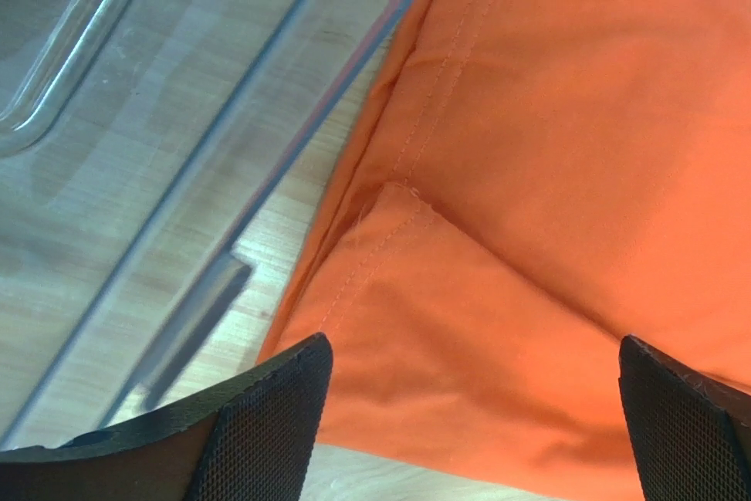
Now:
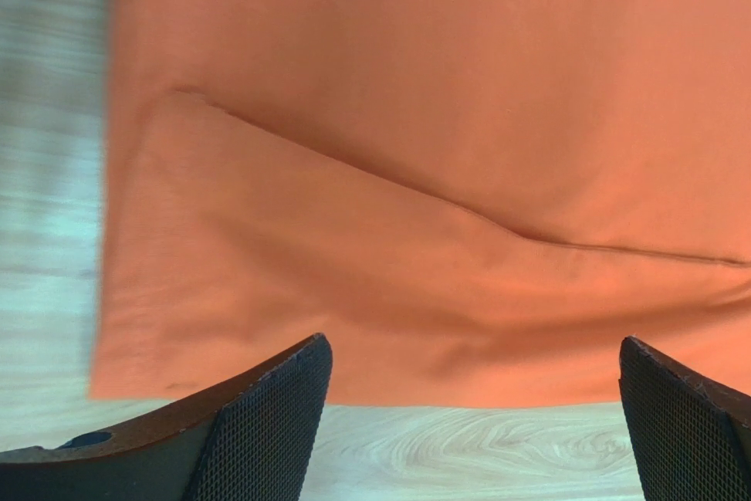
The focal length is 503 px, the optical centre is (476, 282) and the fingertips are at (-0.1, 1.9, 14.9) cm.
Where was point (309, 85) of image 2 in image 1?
[502, 193]
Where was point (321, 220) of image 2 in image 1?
[475, 309]
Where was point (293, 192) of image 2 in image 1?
[460, 281]
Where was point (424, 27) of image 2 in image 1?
[612, 161]
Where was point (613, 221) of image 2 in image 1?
[719, 352]
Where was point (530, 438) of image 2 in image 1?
out of view
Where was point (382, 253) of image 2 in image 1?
[517, 347]
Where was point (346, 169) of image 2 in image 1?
[509, 269]
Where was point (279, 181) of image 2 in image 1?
[451, 269]
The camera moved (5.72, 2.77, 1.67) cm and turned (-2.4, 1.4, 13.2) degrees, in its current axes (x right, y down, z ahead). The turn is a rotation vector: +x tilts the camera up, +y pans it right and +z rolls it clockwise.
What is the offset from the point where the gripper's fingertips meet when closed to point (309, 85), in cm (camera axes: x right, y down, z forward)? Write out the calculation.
Match in image 1: (502, 193)
Lens distortion: small
Without the rotation = (502, 193) rotated by (2.4, -1.4, -13.2) degrees = (466, 169)
Shift in x = 466 - 309 = 157 px
Pixels from centre = 466 - 476 = -10 px
Depth = (focal length * move right - pixels from centre * move ahead) / shift = (503 * 5.72 - (-10) * 1.67) / 157 = (2877.16 - (-16.7)) / 157 = 2893.86 / 157 = 18.4 cm
Right of the camera = (x - centre x) * depth / focal length = (309 - 476) * 18.4 / 503 = -6.1 cm
Down from the camera = (y - centre y) * depth / focal length = (85 - 282) * 18.4 / 503 = -7.2 cm
From the fingertips = (right, down, depth) - fingertips = (-6.1, -7.2, 18.4) - (-0.1, 1.9, 14.9) = (-6.0, -9.1, 3.5) cm
Between the fingers? no
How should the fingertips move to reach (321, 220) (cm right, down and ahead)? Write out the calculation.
Match in image 1: (475, 309)
Lens distortion: small
Without the rotation = (475, 309) rotated by (2.4, -1.4, -13.2) degrees = (467, 289)
Shift in x = 467 - 321 = 146 px
Pixels from centre = 467 - 476 = -9 px
Depth = (focal length * move right - pixels from centre * move ahead) / shift = (503 * 5.72 - (-9) * 1.67) / 146 = (2877.16 - (-15.03)) / 146 = 2892.19 / 146 = 19.8 cm
Right of the camera = (x - centre x) * depth / focal length = (321 - 476) * 19.8 / 503 = -6.1 cm
Down from the camera = (y - centre y) * depth / focal length = (220 - 282) * 19.8 / 503 = -2.4 cm
From the fingertips = (right, down, depth) - fingertips = (-6.1, -2.4, 19.8) - (-0.1, 1.9, 14.9) = (-6.0, -4.3, 4.9) cm
Between the fingers? no
